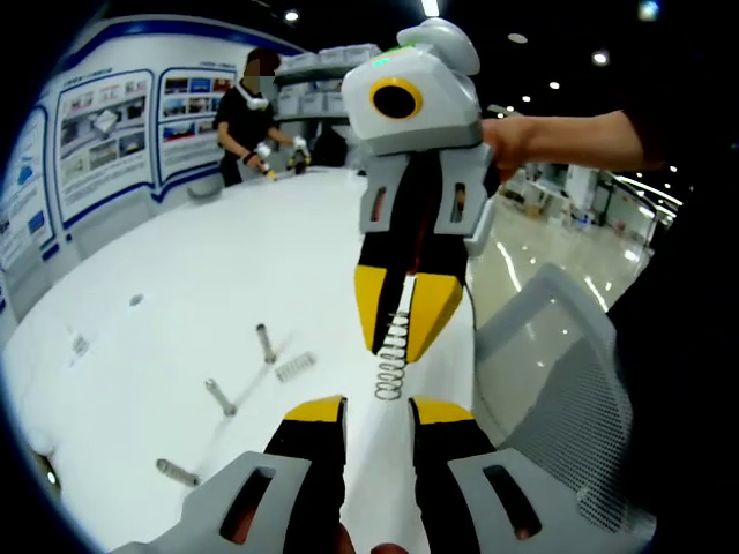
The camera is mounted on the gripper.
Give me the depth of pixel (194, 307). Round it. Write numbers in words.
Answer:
Thirty-three centimetres.
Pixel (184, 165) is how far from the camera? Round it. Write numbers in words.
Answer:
One hundred fifty-five centimetres.
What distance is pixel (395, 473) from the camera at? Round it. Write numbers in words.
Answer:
Eighteen centimetres.
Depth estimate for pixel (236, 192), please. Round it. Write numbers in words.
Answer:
Ninety-eight centimetres.
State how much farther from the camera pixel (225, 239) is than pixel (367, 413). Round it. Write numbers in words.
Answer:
Thirty-one centimetres.
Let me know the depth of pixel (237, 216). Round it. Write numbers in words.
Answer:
Sixty-nine centimetres.
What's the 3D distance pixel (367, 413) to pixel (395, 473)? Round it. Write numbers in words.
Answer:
Seven centimetres.
